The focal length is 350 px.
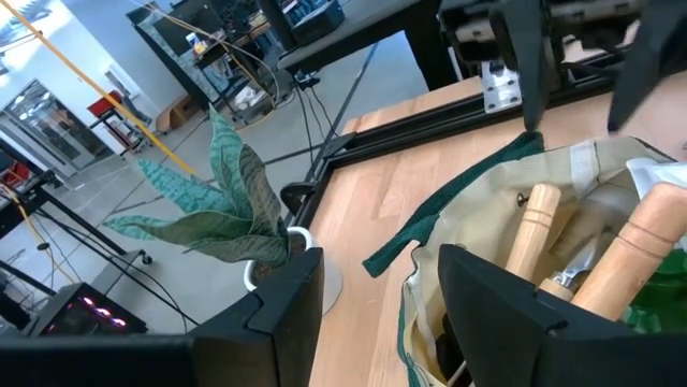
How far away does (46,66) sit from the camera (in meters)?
4.811

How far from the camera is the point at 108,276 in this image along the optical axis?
255.1 centimetres

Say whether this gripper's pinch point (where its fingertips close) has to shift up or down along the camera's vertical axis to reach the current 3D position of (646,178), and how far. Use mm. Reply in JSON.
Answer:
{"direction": "up", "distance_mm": 28}

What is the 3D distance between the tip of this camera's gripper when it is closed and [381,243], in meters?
0.338

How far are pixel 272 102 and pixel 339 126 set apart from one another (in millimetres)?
1608

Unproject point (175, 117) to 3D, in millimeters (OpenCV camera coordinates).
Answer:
(-2751, -1273, 5567)

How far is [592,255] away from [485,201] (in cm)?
6.8

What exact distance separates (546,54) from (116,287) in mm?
3290

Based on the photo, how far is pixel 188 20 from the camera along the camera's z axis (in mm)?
3997

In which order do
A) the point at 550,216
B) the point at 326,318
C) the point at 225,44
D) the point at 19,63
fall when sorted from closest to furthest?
the point at 550,216 → the point at 326,318 → the point at 225,44 → the point at 19,63

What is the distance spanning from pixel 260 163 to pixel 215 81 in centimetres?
476.8

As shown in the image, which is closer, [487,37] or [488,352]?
[488,352]

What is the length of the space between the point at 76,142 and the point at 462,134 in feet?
20.432

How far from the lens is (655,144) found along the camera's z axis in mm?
352

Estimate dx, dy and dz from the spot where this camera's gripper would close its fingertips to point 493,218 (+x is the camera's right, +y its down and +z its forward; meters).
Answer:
(0.090, -0.004, 0.127)

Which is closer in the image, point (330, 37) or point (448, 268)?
point (448, 268)

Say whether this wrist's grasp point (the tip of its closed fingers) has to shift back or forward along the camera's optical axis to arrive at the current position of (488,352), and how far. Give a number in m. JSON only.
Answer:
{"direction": "back", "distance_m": 0.034}

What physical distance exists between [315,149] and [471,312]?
2.857 meters

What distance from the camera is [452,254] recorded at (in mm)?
97

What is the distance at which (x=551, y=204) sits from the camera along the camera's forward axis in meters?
0.216

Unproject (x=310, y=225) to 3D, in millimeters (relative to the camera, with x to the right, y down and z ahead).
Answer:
(-56, 45, 552)

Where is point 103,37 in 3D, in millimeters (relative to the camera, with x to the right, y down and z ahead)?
(-3496, -2298, 4950)

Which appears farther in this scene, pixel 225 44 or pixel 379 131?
pixel 225 44

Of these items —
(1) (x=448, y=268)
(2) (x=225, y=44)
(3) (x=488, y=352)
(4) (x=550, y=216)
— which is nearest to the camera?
(3) (x=488, y=352)

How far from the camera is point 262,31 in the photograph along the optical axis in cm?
430.5

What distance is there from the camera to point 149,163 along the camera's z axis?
34.6 centimetres

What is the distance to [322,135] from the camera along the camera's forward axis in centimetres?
301.9
